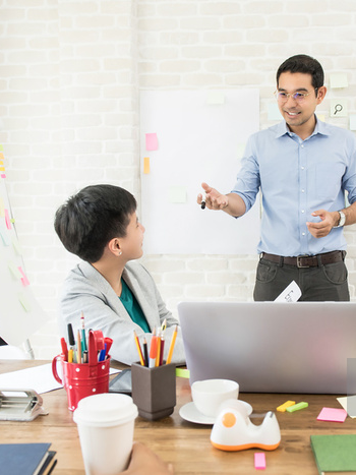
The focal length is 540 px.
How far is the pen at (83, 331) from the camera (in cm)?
120.0
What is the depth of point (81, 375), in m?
1.192
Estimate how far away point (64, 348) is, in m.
1.206
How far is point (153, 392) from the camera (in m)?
1.146
